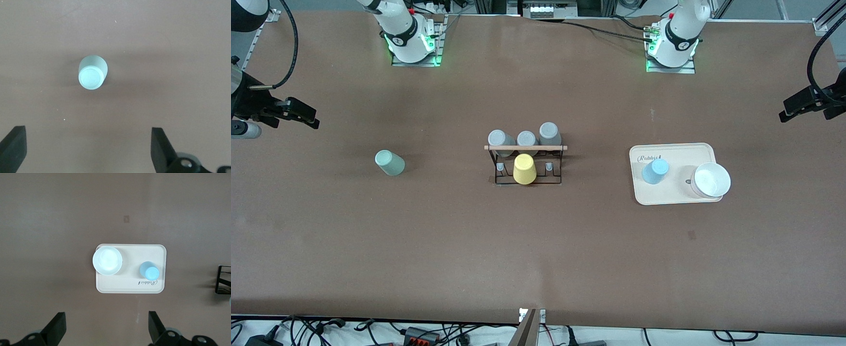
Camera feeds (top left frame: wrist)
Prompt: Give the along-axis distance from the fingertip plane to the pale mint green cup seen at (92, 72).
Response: 30.0 centimetres along the approach axis.

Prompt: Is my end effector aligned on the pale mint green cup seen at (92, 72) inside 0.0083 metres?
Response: nope

